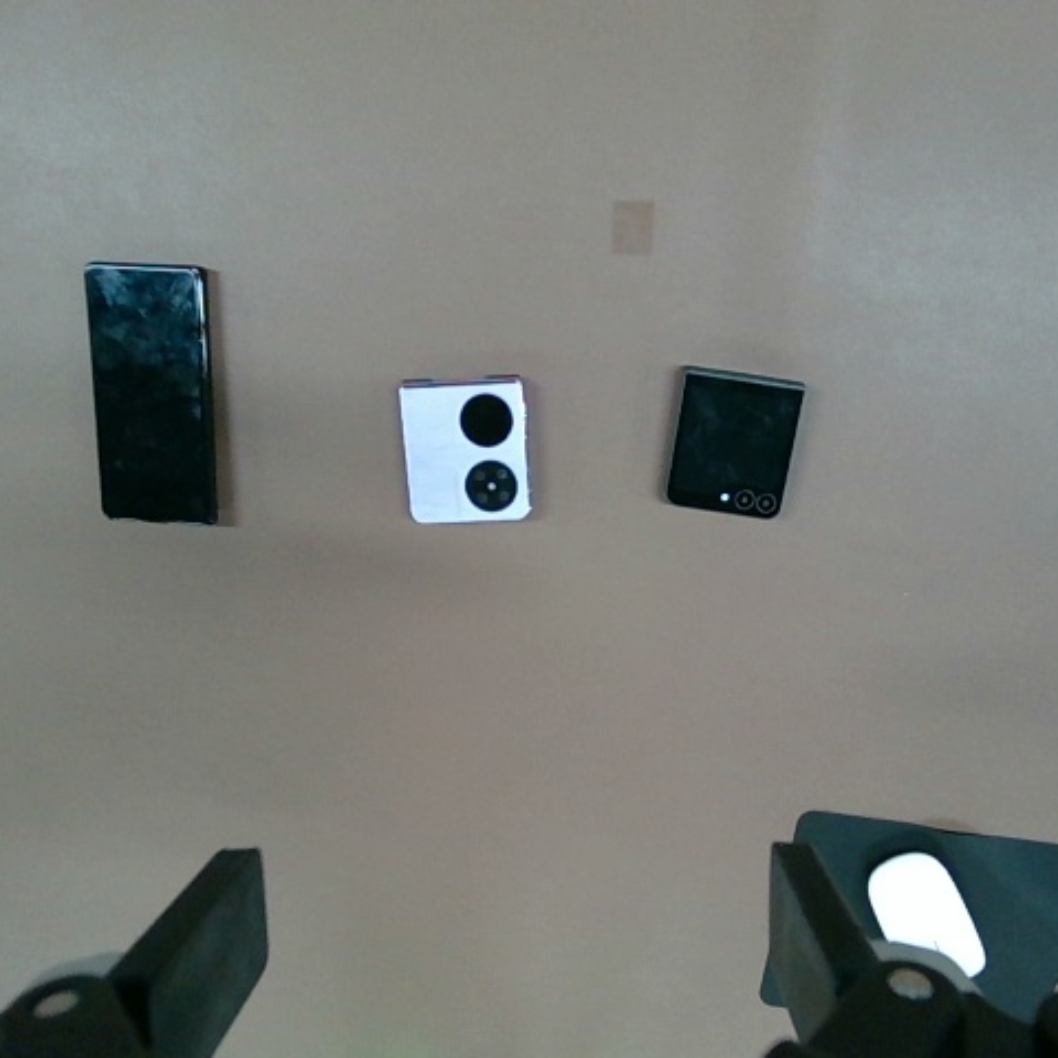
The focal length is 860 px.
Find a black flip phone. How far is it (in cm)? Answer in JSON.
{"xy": [150, 336], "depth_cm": 51.2}
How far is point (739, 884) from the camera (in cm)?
59.9
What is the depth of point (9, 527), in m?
0.56
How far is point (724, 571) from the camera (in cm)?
54.5
